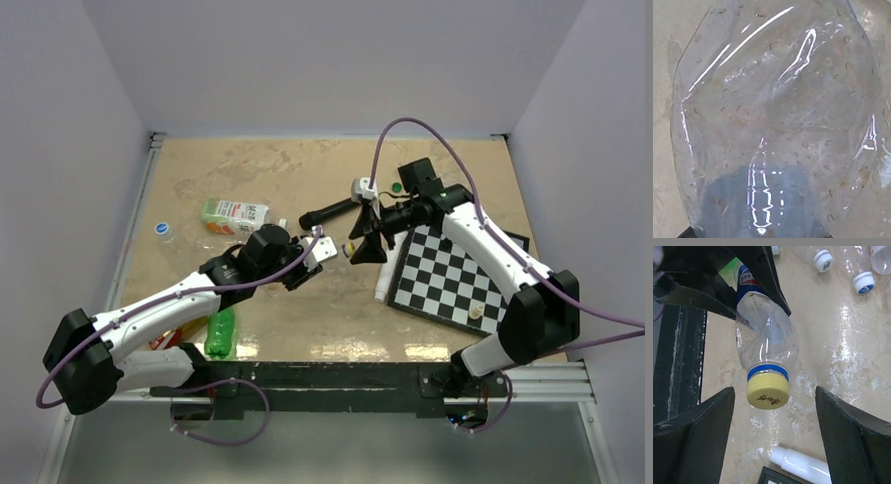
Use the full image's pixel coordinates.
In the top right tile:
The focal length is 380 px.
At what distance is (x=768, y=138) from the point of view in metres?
0.09

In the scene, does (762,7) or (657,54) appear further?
(657,54)

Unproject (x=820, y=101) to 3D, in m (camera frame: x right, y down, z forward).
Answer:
(0.011, -0.004, 0.089)

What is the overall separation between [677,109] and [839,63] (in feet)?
0.12

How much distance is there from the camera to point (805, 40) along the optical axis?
86mm

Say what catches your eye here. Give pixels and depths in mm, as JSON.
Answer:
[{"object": "bottle", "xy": [775, 117], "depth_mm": 87}]

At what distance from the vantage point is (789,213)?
0.09m

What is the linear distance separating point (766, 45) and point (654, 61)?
256 mm

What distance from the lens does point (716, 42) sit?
87 millimetres

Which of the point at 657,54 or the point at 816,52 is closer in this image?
the point at 816,52

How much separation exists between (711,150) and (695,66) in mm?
19

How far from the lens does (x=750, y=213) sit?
8.7 centimetres

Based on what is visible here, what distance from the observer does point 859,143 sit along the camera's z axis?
0.10 meters

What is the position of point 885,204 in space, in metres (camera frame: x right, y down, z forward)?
(0.079, 0.059, 0.261)

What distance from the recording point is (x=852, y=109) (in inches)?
3.66

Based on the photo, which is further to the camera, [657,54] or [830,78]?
[657,54]

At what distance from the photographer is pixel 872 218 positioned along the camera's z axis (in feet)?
0.85
